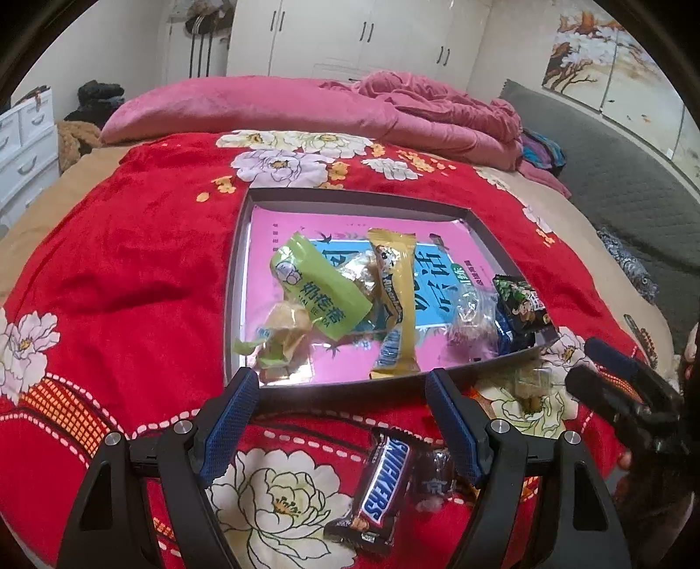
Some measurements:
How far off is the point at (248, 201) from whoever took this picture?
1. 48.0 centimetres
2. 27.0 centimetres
2. 27.0 centimetres
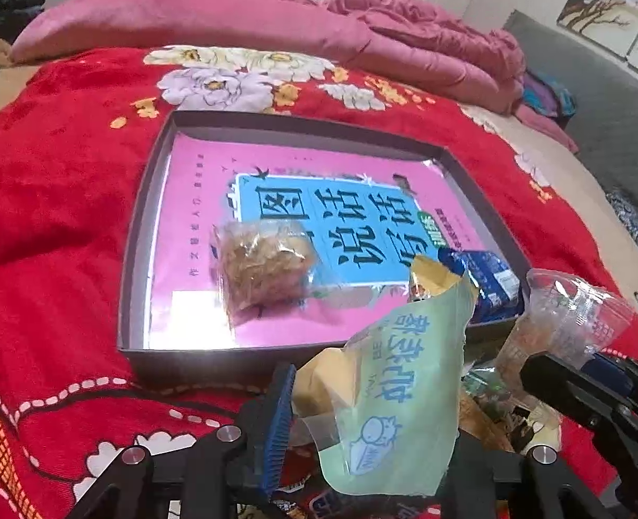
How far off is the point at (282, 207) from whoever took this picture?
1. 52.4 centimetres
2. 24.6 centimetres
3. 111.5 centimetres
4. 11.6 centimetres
2. 24.6 centimetres
